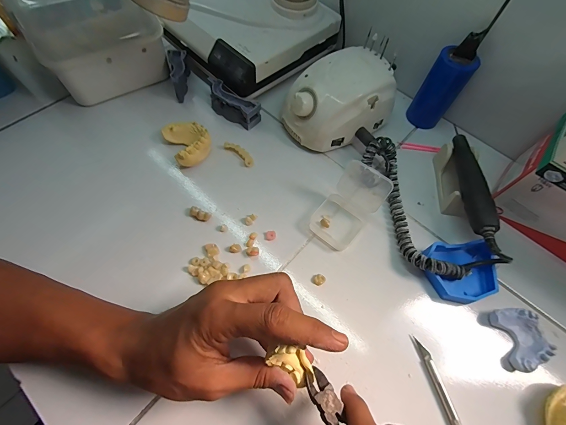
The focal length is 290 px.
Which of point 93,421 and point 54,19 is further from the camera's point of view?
point 54,19

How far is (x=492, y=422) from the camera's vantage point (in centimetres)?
27.0

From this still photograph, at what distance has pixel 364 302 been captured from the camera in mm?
315

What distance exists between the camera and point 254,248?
0.33 m

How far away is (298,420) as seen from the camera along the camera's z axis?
0.859ft

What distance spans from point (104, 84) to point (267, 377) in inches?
16.98

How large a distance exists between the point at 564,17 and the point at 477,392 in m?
0.47

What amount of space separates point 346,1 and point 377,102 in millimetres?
170

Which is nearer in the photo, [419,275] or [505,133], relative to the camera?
[419,275]

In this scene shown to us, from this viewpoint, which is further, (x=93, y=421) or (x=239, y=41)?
(x=239, y=41)

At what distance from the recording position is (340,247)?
0.34 meters

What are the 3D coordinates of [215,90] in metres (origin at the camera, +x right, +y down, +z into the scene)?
(-0.096, -0.174, 0.410)

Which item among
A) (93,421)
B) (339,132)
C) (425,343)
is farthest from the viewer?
(339,132)

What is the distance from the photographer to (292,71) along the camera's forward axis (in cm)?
44.7

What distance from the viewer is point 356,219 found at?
36.1cm

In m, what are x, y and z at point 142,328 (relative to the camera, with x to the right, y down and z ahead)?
(-0.114, 0.094, 0.234)

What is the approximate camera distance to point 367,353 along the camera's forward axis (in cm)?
29.0

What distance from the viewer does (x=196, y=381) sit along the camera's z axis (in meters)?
0.21

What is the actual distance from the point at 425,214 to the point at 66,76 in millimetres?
496

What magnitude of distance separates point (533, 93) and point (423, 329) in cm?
38.1

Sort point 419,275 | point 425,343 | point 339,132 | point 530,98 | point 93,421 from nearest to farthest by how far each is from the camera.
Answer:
1. point 93,421
2. point 425,343
3. point 419,275
4. point 339,132
5. point 530,98

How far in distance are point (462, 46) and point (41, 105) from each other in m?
0.57

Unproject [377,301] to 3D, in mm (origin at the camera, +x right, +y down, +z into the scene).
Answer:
(104, 98, 316)
